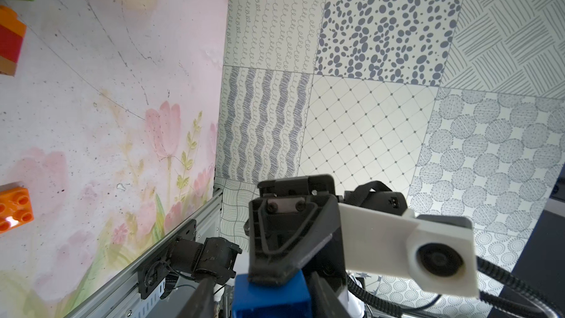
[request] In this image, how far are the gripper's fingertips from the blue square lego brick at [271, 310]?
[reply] 1.5 cm away.
